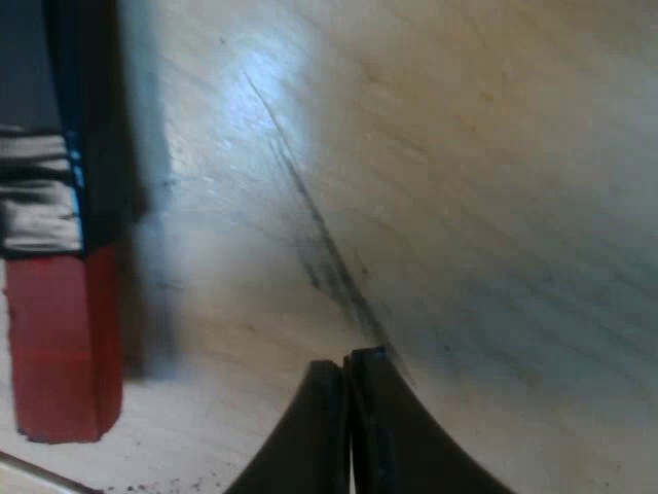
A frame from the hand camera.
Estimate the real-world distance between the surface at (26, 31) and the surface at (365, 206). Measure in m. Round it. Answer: 0.08 m.
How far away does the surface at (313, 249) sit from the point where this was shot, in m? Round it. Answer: 0.16 m.
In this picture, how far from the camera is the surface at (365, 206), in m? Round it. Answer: 0.16 m.
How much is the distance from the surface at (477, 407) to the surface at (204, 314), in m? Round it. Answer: 0.08 m.
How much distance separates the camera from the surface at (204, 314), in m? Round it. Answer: 0.17 m.
